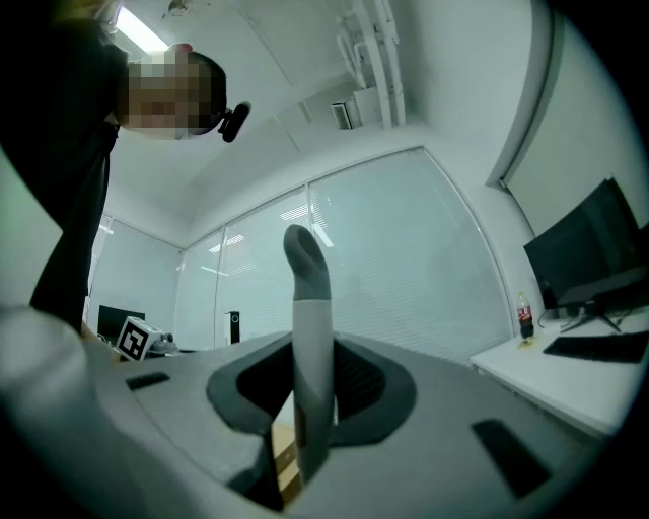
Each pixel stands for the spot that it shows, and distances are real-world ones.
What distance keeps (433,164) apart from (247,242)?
5.926ft

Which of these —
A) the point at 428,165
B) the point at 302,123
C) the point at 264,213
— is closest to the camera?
the point at 428,165

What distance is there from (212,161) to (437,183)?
115.85 inches

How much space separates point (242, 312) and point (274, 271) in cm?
47.4

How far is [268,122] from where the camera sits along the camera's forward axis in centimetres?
164.2

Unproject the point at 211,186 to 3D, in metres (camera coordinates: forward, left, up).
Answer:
(2.250, 1.932, 1.293)

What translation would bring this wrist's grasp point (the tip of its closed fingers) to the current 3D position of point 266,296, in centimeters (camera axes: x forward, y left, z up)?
(105.9, 42.0, -25.1)

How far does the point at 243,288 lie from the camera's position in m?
1.280

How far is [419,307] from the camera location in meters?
0.758

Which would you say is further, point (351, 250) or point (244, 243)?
point (244, 243)

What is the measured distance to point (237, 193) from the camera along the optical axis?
1846mm

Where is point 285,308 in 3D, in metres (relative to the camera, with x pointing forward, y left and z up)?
(1.070, 0.250, -0.366)

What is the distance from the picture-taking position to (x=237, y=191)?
1.870 metres

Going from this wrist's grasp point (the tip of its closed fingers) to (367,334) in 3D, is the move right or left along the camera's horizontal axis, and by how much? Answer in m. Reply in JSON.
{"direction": "right", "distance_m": 0.287}

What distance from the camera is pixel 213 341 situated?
1254 mm

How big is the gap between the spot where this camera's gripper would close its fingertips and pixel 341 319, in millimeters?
880

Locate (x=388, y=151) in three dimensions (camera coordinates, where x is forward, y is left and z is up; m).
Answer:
(1.128, -0.610, 0.947)

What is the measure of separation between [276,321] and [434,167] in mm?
1722

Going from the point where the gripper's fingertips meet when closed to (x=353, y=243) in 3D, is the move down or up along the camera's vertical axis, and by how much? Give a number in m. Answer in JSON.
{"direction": "up", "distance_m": 0.153}

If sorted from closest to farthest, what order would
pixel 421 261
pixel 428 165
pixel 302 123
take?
pixel 421 261
pixel 428 165
pixel 302 123

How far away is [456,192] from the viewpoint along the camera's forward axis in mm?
831

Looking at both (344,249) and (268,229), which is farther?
(268,229)

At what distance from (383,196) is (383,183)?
12.2 cm

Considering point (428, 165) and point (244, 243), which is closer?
point (428, 165)

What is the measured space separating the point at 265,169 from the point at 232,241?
40.28 inches

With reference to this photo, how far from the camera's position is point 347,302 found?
0.930 metres

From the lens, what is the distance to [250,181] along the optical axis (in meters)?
1.803
